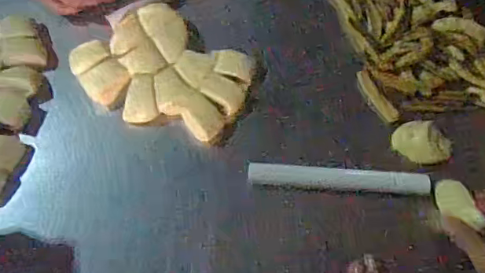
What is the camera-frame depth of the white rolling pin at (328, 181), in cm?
53.3
